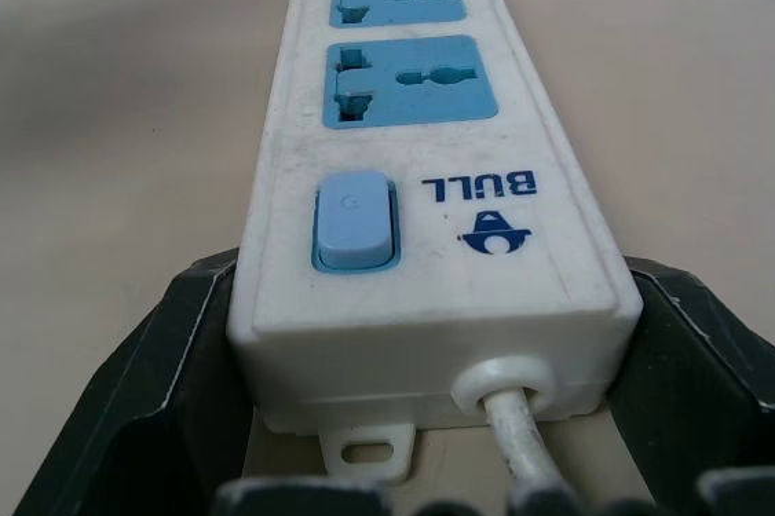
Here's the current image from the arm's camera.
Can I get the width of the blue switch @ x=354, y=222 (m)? 0.010 m or so.
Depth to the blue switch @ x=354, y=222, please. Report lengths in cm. Depth: 7.6 cm.
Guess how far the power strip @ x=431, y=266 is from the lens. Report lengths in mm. It's 74 mm away.
